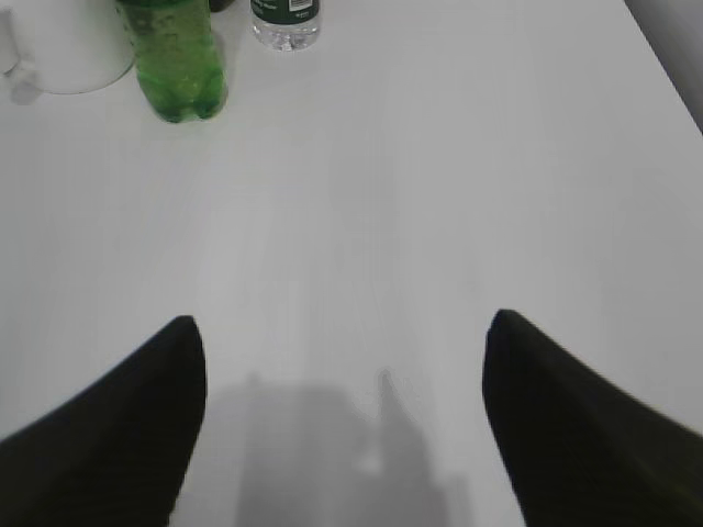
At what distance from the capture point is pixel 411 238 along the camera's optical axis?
13.28 inches

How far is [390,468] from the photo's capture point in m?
0.261

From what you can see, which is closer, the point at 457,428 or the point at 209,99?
the point at 457,428

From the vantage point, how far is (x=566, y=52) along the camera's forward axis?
447mm

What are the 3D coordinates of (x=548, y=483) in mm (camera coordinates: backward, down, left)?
(-90, 40, -32)

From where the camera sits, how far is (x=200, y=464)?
0.260 m

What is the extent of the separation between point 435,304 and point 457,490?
3.87 inches

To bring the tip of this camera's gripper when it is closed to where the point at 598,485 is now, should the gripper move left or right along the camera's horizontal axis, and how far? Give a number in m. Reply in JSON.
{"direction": "right", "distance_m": 0.034}

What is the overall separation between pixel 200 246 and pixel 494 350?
251mm

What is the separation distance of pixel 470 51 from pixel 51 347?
0.370 m

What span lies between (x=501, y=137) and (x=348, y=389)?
216 millimetres

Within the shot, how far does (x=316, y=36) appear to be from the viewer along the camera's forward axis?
0.449 m

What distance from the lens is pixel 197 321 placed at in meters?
0.303

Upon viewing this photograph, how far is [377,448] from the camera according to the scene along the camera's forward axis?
266 mm

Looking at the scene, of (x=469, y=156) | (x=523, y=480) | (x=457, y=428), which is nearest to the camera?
(x=523, y=480)

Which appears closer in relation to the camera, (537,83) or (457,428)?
(457,428)

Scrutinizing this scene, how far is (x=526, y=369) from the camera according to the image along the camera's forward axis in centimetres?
9.7

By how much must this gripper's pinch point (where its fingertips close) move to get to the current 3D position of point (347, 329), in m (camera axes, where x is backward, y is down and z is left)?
(-0.180, 0.023, 0.002)

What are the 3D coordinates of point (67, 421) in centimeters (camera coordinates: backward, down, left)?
(-7.9, 2.6, 4.2)

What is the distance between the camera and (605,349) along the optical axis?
29.8 centimetres

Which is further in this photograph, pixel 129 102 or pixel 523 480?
pixel 129 102

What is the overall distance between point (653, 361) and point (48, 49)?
42.5 centimetres

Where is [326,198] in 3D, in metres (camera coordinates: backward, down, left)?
(-0.355, -0.030, 0.018)

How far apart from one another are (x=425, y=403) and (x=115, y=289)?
0.611ft

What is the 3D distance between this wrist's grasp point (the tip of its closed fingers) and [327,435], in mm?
164

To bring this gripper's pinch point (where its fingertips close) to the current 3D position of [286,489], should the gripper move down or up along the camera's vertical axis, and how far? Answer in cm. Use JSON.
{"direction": "down", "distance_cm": 9.0}

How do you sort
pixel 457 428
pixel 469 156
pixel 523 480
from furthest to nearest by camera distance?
pixel 469 156, pixel 457 428, pixel 523 480
